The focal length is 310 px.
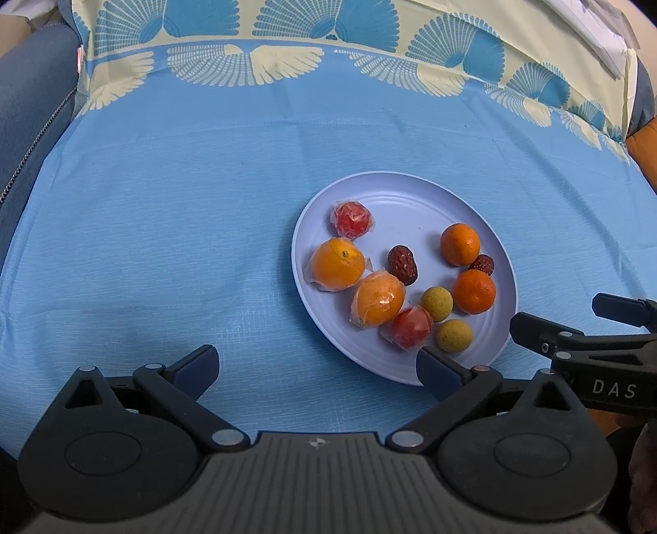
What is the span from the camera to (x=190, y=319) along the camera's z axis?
0.213 metres

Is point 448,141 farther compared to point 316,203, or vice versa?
point 448,141

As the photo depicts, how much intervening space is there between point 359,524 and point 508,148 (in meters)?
0.541

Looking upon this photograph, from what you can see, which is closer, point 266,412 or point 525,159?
point 266,412

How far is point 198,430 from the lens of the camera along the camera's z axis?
2.40 inches

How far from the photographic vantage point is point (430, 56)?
501mm

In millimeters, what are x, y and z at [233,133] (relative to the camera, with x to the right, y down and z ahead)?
(-103, -167, 326)

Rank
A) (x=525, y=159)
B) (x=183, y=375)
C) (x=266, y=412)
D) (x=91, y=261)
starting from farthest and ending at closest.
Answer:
(x=525, y=159) > (x=91, y=261) > (x=266, y=412) > (x=183, y=375)

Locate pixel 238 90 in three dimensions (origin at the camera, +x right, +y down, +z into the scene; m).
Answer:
(-0.117, -0.266, 0.374)

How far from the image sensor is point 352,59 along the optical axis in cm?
45.5

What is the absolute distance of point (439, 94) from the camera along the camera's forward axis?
453mm

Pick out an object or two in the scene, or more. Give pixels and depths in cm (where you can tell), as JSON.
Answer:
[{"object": "pale lilac plate", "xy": [411, 189], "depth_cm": 28.9}, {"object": "blue tablecloth", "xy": [164, 206], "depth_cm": 26.3}, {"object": "zip", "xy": [35, 142]}]

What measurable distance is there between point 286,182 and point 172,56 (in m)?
0.382

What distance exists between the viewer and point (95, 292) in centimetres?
20.8

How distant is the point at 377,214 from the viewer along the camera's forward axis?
0.283 meters

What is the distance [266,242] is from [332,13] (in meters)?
0.479

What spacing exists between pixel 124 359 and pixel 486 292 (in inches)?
11.32

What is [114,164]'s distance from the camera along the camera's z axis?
280 mm
